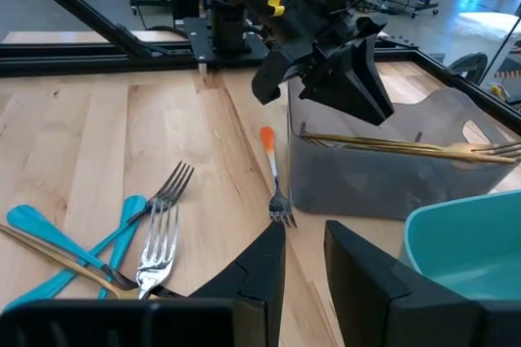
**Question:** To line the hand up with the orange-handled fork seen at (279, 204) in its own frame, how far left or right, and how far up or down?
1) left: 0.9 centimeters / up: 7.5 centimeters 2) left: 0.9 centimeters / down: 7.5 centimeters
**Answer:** 2) left: 0.9 centimeters / down: 7.5 centimeters

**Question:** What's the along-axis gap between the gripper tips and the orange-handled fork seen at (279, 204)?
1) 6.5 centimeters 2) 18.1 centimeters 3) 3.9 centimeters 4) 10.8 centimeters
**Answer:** 2) 18.1 centimeters

